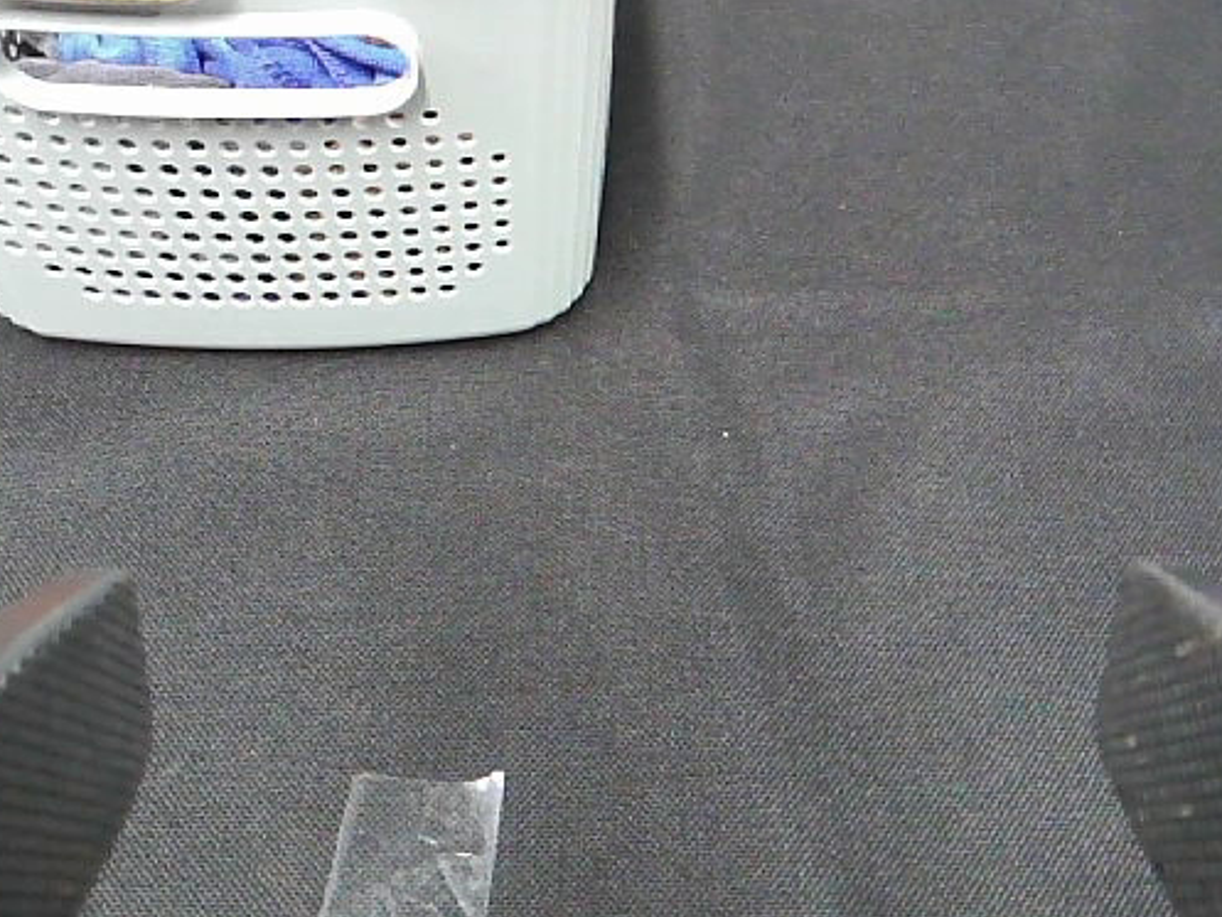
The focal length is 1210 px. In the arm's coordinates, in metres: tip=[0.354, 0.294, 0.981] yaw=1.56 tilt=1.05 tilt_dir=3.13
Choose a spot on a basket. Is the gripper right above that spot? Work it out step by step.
Basket: at (266, 220)
Where the gripper would land: below the image
Gap right in the image ~ -0.105 m
Gap up in the image ~ 0.211 m
Image right, in the arm's axes = (cos(yaw), sin(yaw)) = (cos(1.56), sin(1.56)) = (0.011, 1.000)
Image up, in the arm's axes = (-sin(yaw), cos(yaw)) = (-1.000, 0.011)
Move = gap right * image right + gap up * image up = -0.105 * (0.011, 1.000) + 0.211 * (-1.000, 0.011) = (-0.212, -0.103) m
New position = tip + move = (0.354, 0.294) + (-0.212, -0.103) = (0.142, 0.191) m
Distance to move = sqrt((-0.212)**2 + (-0.103)**2) = 0.236 m
Lined up (within 0.02 m)? 0.236 >= 0.02, so no
